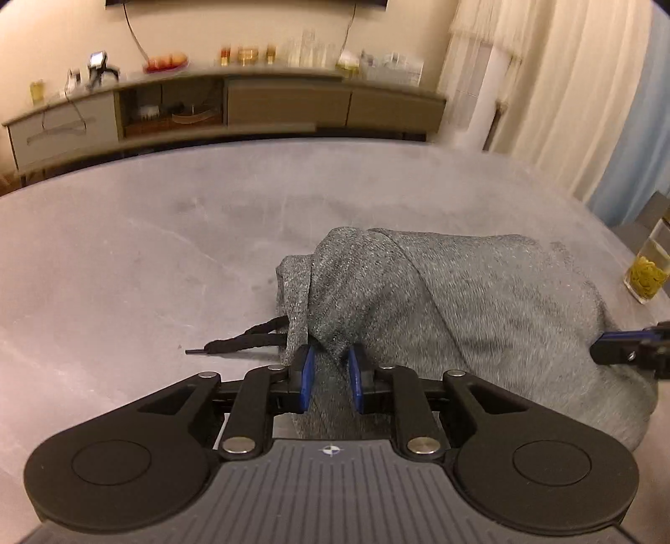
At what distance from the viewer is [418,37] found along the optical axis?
4.836ft

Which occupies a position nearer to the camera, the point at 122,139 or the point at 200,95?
the point at 122,139

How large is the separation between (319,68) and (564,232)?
1.397 m

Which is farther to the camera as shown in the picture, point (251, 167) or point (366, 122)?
point (366, 122)

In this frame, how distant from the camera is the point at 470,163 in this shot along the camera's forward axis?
1.660 feet

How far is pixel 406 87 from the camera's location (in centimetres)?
143.4

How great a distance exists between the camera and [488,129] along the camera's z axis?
1659mm

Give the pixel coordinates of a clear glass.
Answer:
(647, 267)

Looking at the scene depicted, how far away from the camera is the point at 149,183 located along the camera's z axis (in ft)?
0.986

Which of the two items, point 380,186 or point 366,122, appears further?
point 366,122

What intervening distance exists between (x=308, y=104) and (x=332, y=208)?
1.231 metres

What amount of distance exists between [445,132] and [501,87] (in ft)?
1.653

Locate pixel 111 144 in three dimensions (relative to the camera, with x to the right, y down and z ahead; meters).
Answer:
(-0.975, -0.609, 1.040)

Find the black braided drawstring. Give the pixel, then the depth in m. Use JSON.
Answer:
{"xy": [242, 340], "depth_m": 0.184}

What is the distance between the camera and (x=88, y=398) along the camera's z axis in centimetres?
13.8

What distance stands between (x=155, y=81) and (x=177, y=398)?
144.2 centimetres

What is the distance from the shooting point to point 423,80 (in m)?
1.714

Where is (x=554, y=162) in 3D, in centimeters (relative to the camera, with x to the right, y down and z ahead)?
(132.8, -70.7, 140.9)

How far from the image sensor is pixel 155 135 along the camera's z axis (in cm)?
112.7
